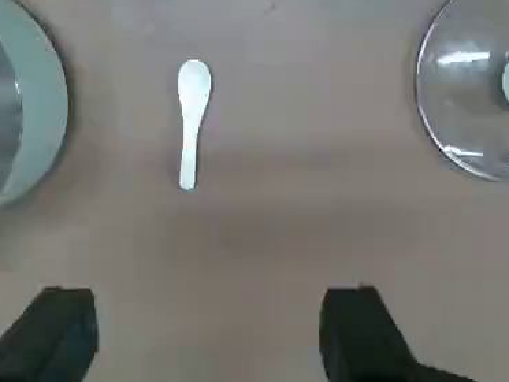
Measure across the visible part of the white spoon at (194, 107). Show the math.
Physical size: about 14.0 cm
Edges: (194, 60), (194, 185)
Size in pixels = 185 - 60 = 125 px
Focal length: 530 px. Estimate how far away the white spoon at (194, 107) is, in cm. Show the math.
Distance from the camera = focal length * physical size / size in pixels = 530 * 14.0 / 125 = 59.4 cm
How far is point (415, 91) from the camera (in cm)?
58.5
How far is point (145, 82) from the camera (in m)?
0.589
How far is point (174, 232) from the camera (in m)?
0.613
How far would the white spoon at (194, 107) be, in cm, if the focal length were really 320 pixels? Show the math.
Distance from the camera = focal length * physical size / size in pixels = 320 * 14.0 / 125 = 35.8 cm
